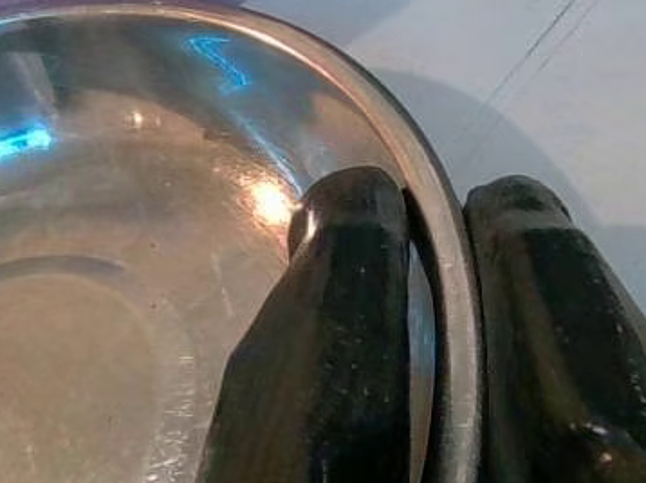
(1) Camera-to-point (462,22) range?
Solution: The depth is 13.9 centimeters.
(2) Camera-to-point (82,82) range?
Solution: 15.5 centimeters or so.
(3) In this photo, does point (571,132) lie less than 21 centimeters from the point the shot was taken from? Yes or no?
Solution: Yes
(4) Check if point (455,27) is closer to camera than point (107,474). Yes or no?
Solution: No
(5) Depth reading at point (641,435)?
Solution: I'd estimate 6.0 centimeters.
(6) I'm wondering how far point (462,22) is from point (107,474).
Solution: It comes to 10.2 centimeters.
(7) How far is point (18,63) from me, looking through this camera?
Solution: Approximately 15.7 centimeters.
